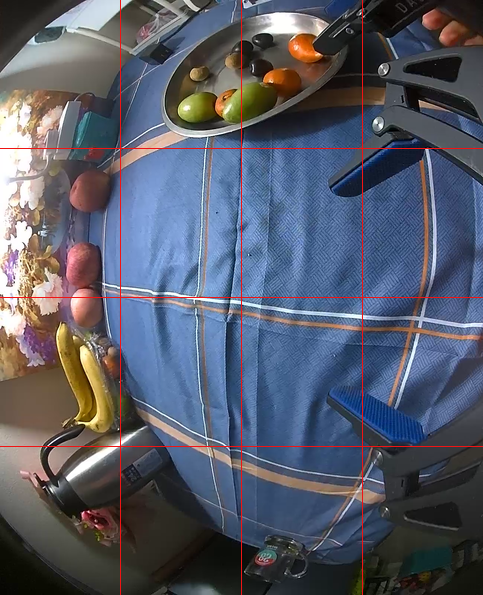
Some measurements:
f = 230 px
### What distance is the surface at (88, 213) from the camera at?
33.7 cm

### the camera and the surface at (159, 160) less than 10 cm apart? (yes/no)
no

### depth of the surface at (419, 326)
14.7 cm

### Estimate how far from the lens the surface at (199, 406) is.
26.0 cm

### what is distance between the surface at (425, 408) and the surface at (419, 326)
8.1 cm

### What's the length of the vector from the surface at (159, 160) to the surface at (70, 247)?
26.3 cm

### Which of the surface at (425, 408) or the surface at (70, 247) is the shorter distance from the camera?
the surface at (425, 408)

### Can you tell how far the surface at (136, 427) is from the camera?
32.9 cm

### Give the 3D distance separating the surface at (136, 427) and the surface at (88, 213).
42.5 cm

